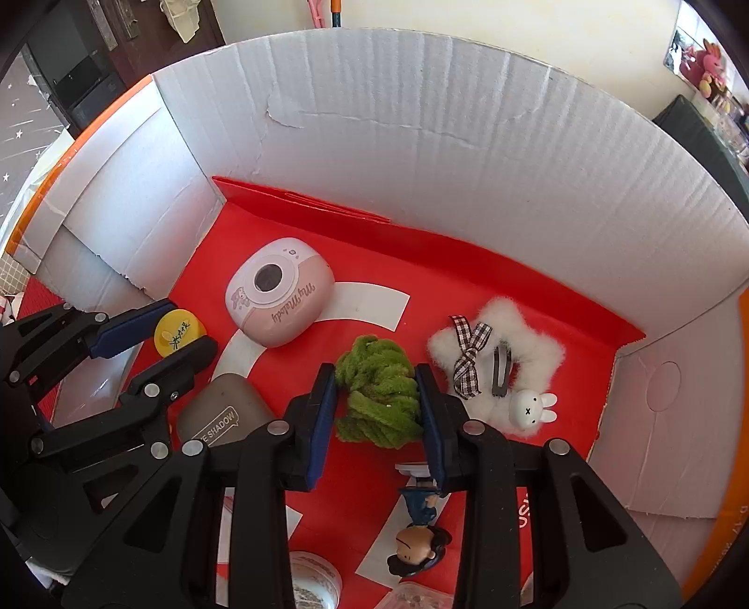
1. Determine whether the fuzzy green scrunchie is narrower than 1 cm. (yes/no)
no
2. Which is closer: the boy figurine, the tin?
the boy figurine
